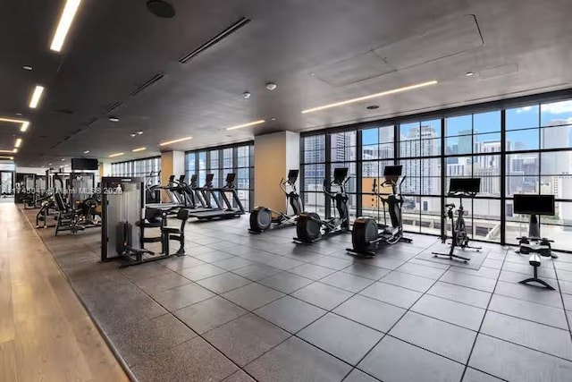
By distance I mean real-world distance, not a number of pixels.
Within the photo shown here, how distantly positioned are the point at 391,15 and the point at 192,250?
5079mm

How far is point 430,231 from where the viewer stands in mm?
7379

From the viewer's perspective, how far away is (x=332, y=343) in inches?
96.4

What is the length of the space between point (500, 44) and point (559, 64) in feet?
5.02

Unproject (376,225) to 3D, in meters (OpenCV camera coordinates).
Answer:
(1.88, 0.72, 5.81)

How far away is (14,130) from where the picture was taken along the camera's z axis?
29.0 feet

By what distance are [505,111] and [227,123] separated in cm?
686

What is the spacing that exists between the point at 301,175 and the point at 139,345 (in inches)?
321

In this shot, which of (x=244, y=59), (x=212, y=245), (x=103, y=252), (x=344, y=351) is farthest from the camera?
(x=212, y=245)

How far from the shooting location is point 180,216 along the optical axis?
5.11 metres

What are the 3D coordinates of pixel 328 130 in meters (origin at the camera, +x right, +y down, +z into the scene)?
(1.39, -2.00, 9.20)

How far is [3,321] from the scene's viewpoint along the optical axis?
9.26 feet

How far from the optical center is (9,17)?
3004mm

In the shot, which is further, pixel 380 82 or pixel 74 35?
pixel 380 82

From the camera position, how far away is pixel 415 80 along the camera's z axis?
4.81 metres

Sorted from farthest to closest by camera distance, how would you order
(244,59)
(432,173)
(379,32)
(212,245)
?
(432,173) → (212,245) → (244,59) → (379,32)

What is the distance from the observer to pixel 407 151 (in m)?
7.64

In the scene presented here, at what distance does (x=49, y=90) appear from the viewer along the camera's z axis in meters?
5.28

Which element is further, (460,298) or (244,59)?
(244,59)

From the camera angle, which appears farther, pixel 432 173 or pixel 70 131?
pixel 70 131

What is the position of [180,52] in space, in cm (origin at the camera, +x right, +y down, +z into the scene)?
(-143, -188, 380)

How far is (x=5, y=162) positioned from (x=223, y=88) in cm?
2433

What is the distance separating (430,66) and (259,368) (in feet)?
14.9
